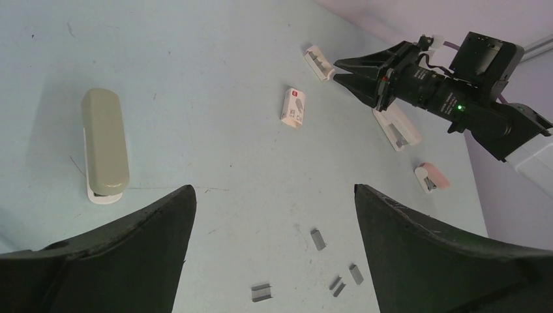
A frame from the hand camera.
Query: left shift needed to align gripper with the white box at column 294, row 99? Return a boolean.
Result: False
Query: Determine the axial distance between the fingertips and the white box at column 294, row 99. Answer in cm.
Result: 26.0 cm.
